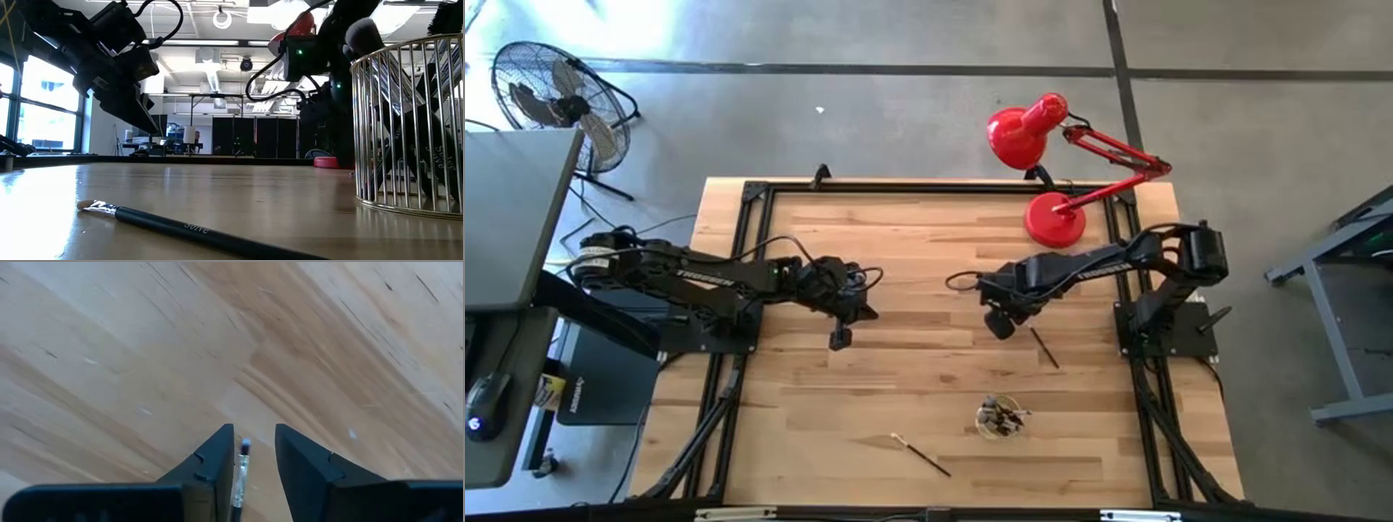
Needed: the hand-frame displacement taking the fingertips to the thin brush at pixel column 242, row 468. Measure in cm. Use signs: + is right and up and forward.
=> -0.7, -2.9, +1.1
